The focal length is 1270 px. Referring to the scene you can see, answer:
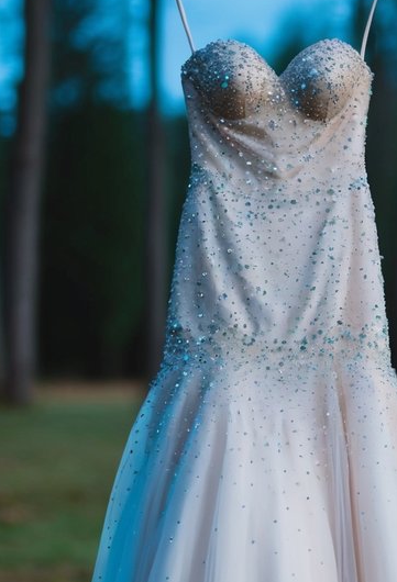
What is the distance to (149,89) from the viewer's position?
1848 cm

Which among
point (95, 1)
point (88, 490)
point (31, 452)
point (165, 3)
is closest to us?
point (88, 490)

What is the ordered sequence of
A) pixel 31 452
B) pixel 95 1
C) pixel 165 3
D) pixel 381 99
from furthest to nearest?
pixel 95 1, pixel 381 99, pixel 165 3, pixel 31 452

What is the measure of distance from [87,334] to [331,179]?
27.2 m

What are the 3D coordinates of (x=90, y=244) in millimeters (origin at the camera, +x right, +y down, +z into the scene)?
(-2434, -1060, 29126)

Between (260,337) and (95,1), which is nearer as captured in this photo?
(260,337)

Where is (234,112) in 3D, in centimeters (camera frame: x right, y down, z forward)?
(8, -41, 291)

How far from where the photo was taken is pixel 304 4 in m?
33.0

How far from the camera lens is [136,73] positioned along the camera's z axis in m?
24.0

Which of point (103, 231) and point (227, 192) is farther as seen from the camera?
point (103, 231)

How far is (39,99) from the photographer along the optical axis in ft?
55.6

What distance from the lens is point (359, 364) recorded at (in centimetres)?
283

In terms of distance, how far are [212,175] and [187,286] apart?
266 mm

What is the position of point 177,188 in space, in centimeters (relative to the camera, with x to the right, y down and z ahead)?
(-50, -249, 3102)

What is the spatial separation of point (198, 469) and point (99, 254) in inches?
1048

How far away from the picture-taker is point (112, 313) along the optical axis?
96.8 feet

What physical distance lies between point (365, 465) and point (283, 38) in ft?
106

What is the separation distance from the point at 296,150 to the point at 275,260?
0.26 meters

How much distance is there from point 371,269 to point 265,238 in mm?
257

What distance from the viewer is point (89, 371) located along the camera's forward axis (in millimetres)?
30476

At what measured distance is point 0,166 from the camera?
30.8 metres

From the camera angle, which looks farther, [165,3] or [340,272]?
[165,3]

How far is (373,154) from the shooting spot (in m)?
21.2
